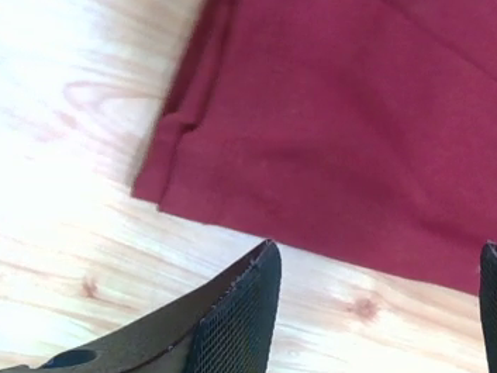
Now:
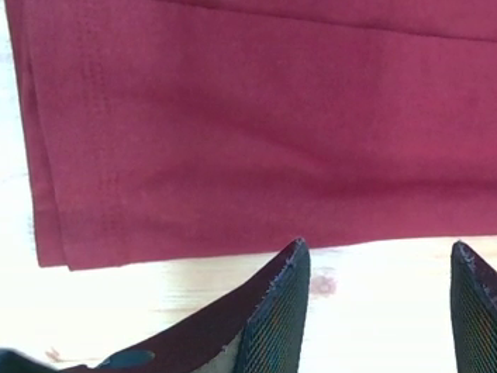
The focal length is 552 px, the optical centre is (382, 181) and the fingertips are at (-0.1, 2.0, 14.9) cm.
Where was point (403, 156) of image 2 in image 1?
[490, 216]
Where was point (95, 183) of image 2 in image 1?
[231, 135]
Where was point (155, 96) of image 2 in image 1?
[325, 77]
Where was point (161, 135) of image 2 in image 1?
[316, 116]
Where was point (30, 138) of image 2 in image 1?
[203, 68]
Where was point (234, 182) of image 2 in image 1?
[348, 183]
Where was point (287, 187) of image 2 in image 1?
[390, 207]
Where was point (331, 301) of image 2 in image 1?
[369, 328]
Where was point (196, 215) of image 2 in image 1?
[298, 201]
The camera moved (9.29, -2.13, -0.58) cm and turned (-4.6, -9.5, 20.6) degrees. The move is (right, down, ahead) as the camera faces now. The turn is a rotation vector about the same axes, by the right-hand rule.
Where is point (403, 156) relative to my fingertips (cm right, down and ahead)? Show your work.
In image 1: (490, 216)
Lens distortion: small
Corrected for the turn = (490, 216) rotated by (4.6, 9.5, -20.6) degrees = (585, 114)
Shift in x = 585 − 403 = 182 px
Pixels from centre = 585 − 382 = 203 px
Depth = (focal length × move right − pixels from centre × move ahead) / shift = (552 × 9.29 − 203 × (-0.58)) / 182 = (5128.08 − (-117.74)) / 182 = 5245.82 / 182 = 28.8 cm
Right of the camera = (x − centre x) × depth / focal length = (403 − 382) × 28.8 / 552 = 1.1 cm
Down from the camera = (y − centre y) × depth / focal length = (156 − 181) × 28.8 / 552 = -1.3 cm
Offset = (right, down, depth) − fingertips = (1.1, -1.3, 28.8) − (-0.1, 2.0, 14.9) = (1.2, -3.3, 13.9) cm
Would closing now pinch that exact spot? no
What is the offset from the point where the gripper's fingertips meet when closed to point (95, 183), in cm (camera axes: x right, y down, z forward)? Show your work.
In image 1: (231, 135)
Lens distortion: small
Corrected for the turn = (231, 135) rotated by (4.6, 9.5, -20.6) degrees = (309, 132)
Shift in x = 309 − 95 = 214 px
Pixels from centre = 309 − 382 = -73 px
Depth = (focal length × move right − pixels from centre × move ahead) / shift = (552 × 9.29 − (-73) × (-0.58)) / 214 = (5128.08 − 42.34) / 214 = 5085.74 / 214 = 23.8 cm
Right of the camera = (x − centre x) × depth / focal length = (95 − 382) × 23.8 / 552 = -12.4 cm
Down from the camera = (y − centre y) × depth / focal length = (183 − 181) × 23.8 / 552 = 0.1 cm
Offset = (right, down, depth) − fingertips = (-12.4, 0.1, 23.8) − (-0.1, 2.0, 14.9) = (-12.3, -1.9, 8.9) cm
Would closing now pinch that exact spot? no
